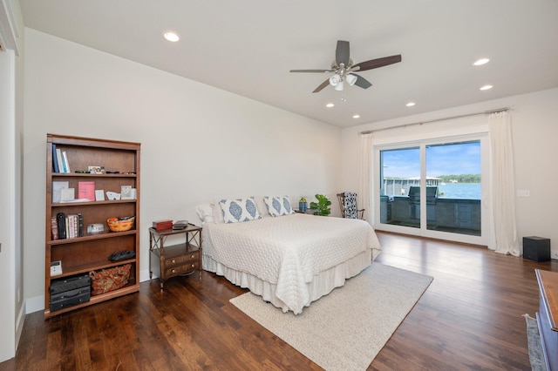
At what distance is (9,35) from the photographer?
1563mm

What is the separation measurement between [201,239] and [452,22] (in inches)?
148

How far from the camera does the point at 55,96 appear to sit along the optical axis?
2480 millimetres

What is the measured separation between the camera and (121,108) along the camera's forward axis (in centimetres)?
289

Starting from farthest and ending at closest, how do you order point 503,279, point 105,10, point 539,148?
point 539,148
point 503,279
point 105,10

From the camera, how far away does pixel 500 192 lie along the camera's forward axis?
425cm

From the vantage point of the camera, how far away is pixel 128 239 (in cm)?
290

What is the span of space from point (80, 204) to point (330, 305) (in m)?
2.76

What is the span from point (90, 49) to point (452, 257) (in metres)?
6.12

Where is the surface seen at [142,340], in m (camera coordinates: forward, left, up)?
(1.87, 1.12, -1.27)

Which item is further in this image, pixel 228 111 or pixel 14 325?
pixel 228 111

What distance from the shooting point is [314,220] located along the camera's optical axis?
3578 millimetres

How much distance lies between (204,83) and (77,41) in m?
1.51

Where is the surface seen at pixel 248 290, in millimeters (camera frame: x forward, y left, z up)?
(2777, 365, -1274)

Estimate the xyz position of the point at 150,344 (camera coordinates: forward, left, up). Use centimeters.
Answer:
(182, 102, -127)

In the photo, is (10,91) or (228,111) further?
(228,111)

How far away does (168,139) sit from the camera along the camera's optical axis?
327 centimetres

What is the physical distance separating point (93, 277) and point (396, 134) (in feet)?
20.5

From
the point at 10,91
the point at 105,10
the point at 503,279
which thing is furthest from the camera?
the point at 503,279

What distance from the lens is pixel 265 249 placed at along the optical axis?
8.02ft

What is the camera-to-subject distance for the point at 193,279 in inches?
120

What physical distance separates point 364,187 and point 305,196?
1.73 meters
